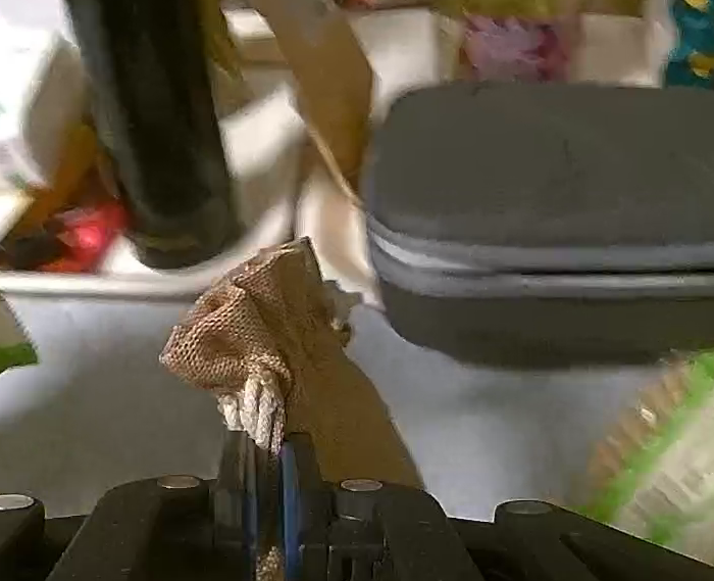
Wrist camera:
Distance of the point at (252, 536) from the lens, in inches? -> Roughly 4.0 inches from the viewpoint.
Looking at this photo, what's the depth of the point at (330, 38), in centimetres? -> The depth is 39.0 centimetres.
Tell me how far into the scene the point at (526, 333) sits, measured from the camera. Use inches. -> About 12.4 inches.
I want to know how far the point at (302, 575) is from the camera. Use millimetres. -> About 94 millimetres from the camera.
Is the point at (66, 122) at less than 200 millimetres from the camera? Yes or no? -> no
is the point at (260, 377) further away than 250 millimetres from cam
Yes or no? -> no
